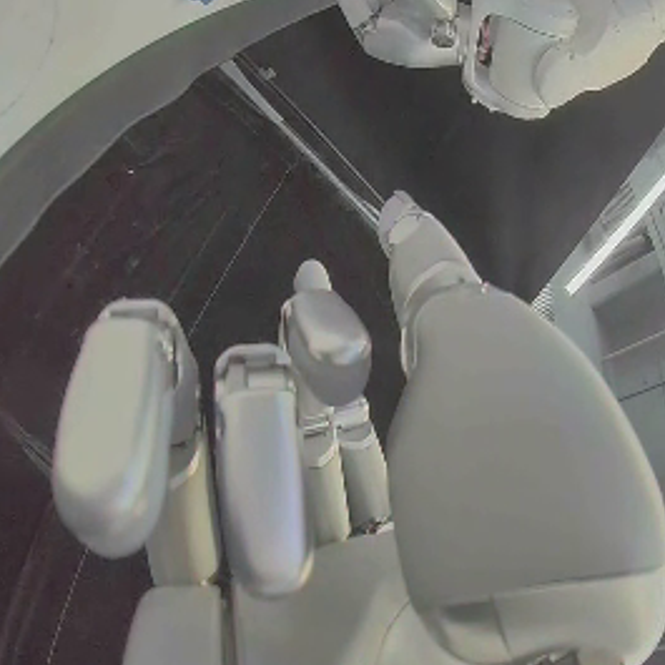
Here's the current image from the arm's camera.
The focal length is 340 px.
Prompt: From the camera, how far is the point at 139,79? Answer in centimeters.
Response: Around 22.3 centimeters.

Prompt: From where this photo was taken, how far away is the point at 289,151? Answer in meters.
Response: Somewhere near 0.902 meters.

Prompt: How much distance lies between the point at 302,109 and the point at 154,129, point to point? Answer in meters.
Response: Around 0.502 meters.

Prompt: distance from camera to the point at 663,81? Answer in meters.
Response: Depth: 0.746 meters.

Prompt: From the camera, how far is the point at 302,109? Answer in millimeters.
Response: About 1039 millimeters from the camera.

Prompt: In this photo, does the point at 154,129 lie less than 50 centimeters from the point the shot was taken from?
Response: No

